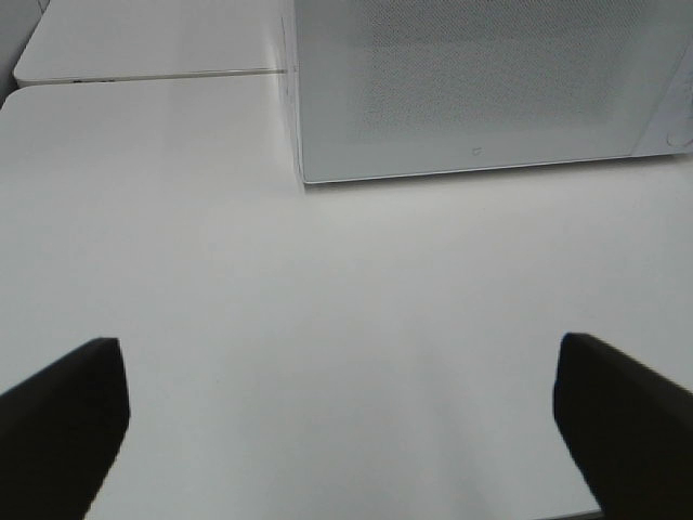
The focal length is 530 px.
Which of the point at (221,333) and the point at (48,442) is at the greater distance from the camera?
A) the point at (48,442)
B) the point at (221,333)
B) the point at (221,333)
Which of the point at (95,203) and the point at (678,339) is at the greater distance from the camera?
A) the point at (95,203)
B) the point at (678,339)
A) the point at (95,203)
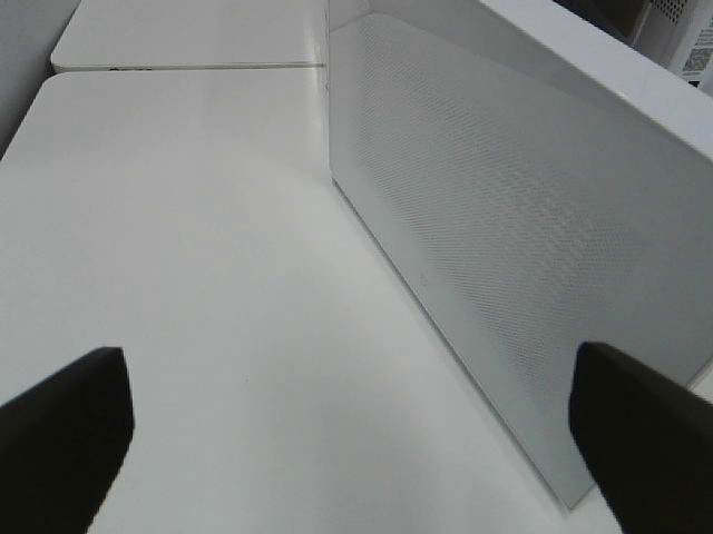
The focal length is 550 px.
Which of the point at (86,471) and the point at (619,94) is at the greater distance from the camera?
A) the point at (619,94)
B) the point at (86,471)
A) the point at (619,94)
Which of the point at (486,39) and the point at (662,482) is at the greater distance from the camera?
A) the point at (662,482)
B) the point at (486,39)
B) the point at (486,39)
